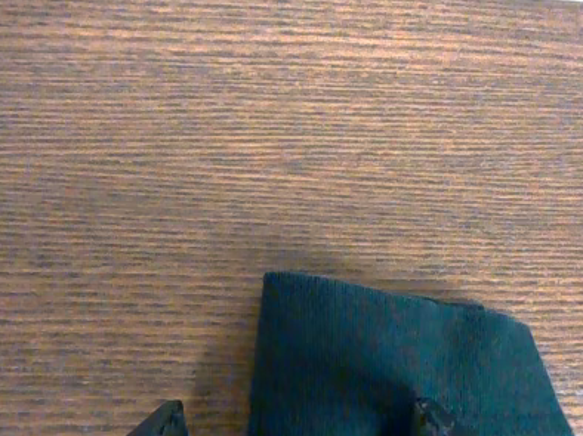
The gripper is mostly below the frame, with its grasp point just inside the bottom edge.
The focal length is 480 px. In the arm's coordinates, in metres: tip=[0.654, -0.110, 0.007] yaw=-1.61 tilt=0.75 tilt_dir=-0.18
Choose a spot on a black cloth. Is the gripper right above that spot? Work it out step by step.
Black cloth: pixel (391, 402)
Going straight down, the gripper lands at: (296, 423)
Offset right in the image ≈ 0.020 m
Offset up in the image ≈ 0.004 m
Image right, in the arm's axes = (cos(yaw), sin(yaw)) = (cos(-1.61), sin(-1.61)) = (-0.039, -0.999)
Image up, in the arm's axes = (-sin(yaw), cos(yaw)) = (0.999, -0.039)
Move = offset right · image right + offset up · image up = 0.020 · (-0.039, -0.999) + 0.004 · (0.999, -0.039) = (0.003, -0.020) m
Target = tip + move = (0.654, -0.110) + (0.003, -0.020) = (0.657, -0.130) m
Distance to move = √(0.003² + (-0.020)²) = 0.02022 m
Lined up (within 0.02 m)? 0.02022 ≥ 0.02, so no
